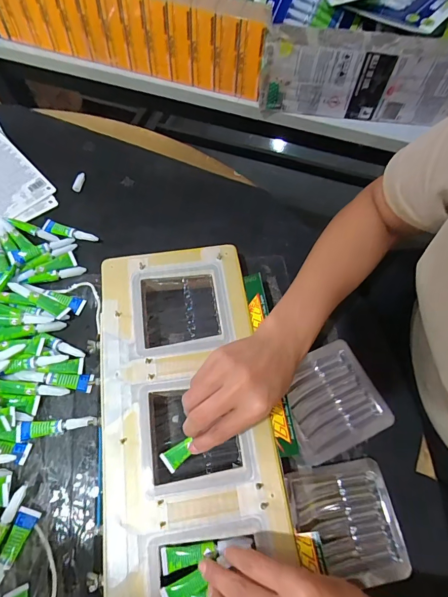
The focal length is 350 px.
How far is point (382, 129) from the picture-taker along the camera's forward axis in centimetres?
58.3

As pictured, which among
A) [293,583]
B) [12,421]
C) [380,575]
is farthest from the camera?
[12,421]

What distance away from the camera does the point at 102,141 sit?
0.576m

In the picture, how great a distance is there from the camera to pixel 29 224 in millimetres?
482

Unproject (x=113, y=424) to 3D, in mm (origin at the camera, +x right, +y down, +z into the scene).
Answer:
(-112, 127, 357)

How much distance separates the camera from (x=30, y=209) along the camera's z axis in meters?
0.502

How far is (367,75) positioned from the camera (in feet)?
1.684

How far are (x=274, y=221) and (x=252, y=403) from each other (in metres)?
0.296

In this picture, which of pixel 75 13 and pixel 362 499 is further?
pixel 75 13

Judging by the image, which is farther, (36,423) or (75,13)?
(75,13)

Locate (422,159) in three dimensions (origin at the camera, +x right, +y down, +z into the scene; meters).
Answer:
(0.166, -0.116, 0.297)

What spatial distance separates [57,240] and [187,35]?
37.8cm

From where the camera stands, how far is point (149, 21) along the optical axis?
1.828 feet

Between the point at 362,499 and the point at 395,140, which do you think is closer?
the point at 362,499

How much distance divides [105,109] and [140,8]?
0.766ft

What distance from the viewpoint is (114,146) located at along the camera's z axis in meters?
0.574

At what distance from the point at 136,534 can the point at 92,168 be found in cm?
48.3

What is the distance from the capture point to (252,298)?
1.372ft

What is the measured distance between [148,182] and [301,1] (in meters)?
0.376

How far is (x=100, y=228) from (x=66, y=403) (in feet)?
0.773

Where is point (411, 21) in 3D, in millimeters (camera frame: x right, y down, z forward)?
(273, -402, 515)

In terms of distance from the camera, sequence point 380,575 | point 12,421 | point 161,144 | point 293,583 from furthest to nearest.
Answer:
point 161,144 > point 12,421 > point 380,575 > point 293,583

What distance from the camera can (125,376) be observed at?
377mm
